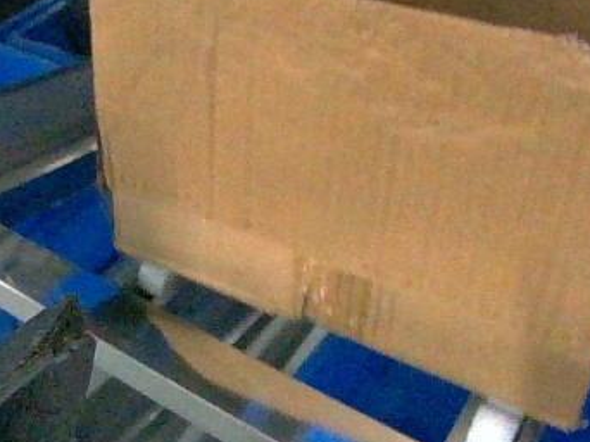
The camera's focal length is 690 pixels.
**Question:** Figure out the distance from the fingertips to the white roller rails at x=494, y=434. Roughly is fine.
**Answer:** About 30 cm.

